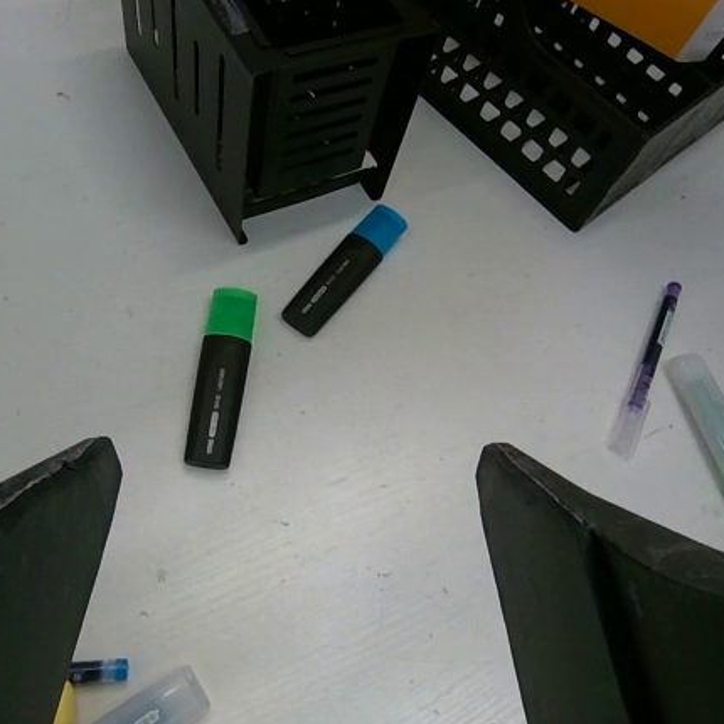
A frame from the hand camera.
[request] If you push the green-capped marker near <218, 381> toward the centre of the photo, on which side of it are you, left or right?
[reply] left
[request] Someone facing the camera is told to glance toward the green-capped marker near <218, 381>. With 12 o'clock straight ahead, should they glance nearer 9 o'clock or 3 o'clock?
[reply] 3 o'clock
